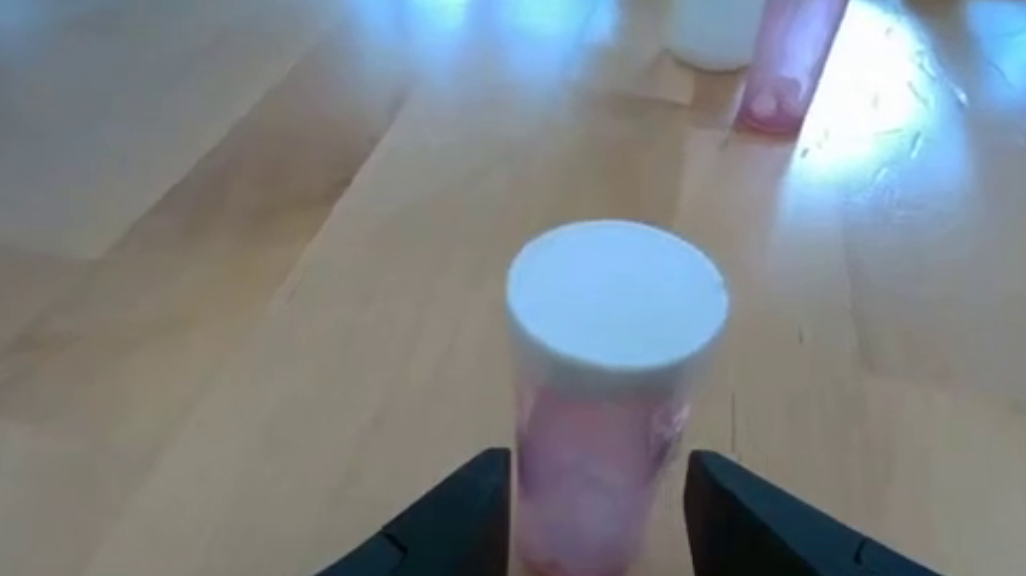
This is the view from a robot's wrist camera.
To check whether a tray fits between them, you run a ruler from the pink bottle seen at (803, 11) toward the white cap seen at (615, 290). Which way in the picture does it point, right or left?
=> left
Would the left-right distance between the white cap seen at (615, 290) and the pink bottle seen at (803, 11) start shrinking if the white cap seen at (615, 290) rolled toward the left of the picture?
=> no
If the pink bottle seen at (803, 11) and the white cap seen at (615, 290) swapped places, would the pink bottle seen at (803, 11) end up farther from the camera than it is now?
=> no
